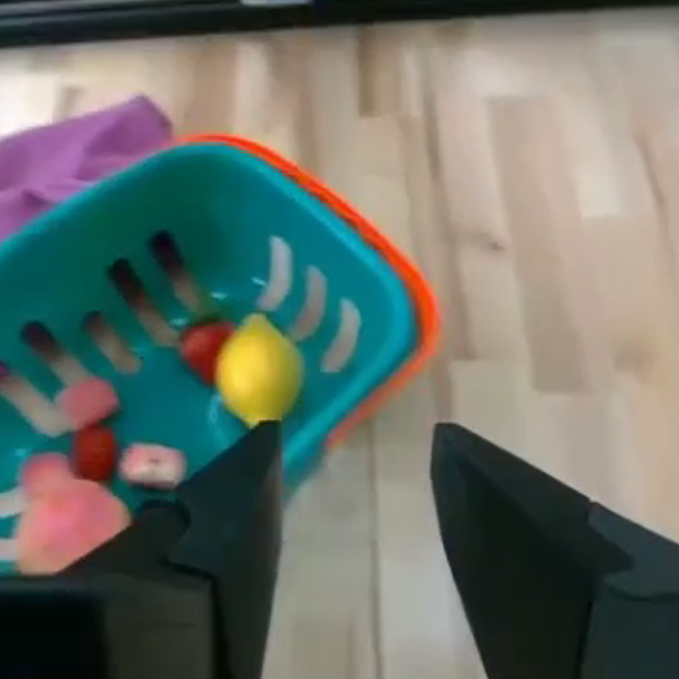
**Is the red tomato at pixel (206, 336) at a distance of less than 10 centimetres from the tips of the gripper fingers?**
no

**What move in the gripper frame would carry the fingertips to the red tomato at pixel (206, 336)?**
6.4 centimetres left / 6.0 centimetres down / 22.6 centimetres forward

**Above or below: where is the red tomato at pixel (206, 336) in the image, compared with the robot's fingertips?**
above

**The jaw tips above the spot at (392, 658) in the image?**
yes

